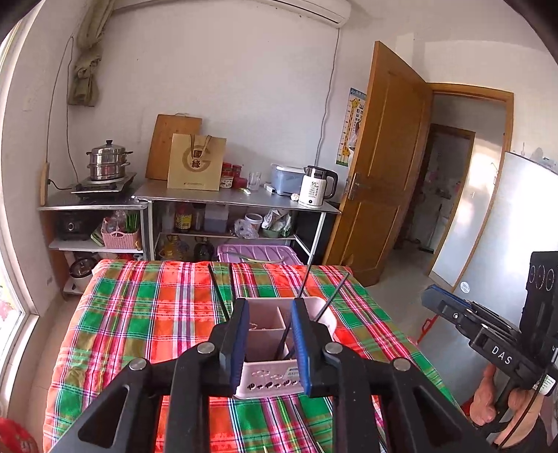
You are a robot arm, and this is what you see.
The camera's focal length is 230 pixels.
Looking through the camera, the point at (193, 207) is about 1.43 m away.
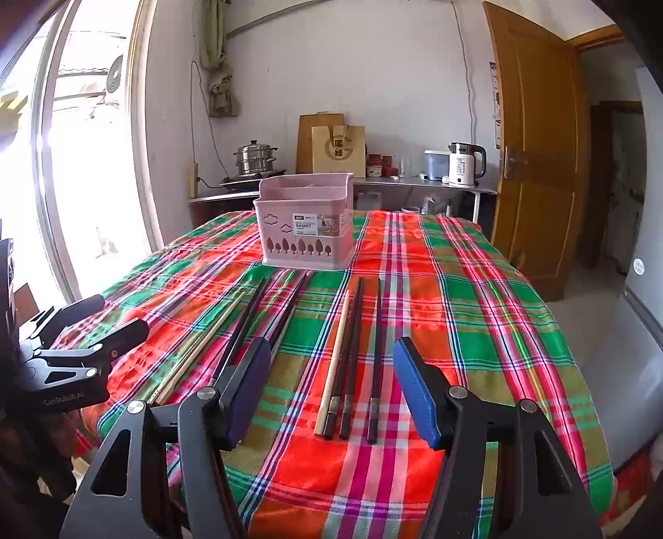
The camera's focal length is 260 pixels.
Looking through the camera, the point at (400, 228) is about 0.57 m away.
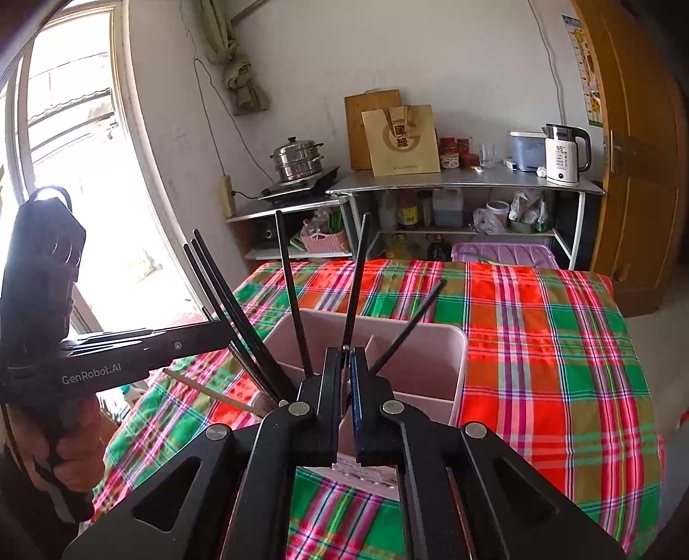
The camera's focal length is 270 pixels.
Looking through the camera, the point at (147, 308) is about 2.25 m away.
